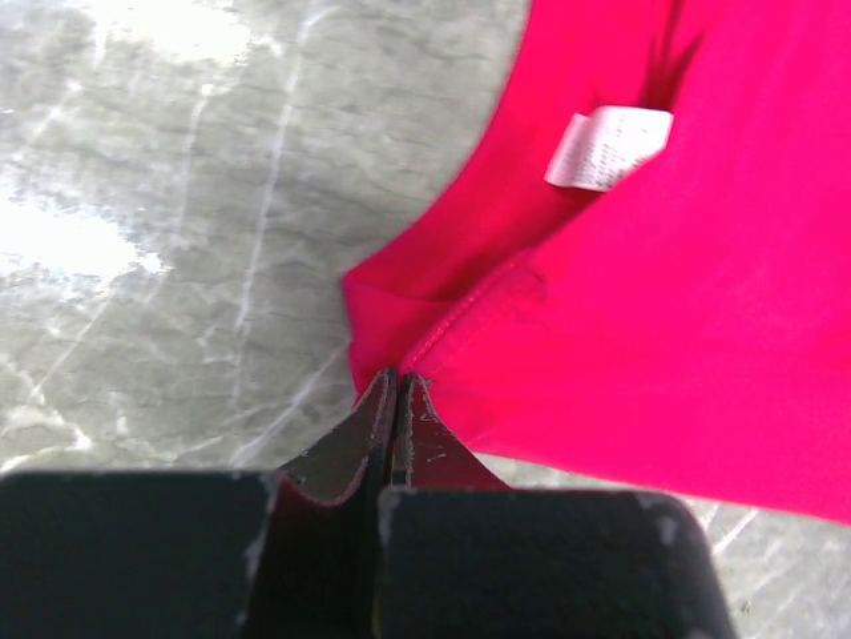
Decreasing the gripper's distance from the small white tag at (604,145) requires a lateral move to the right.
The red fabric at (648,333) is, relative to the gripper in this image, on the right.
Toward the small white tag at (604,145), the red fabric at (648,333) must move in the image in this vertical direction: up.
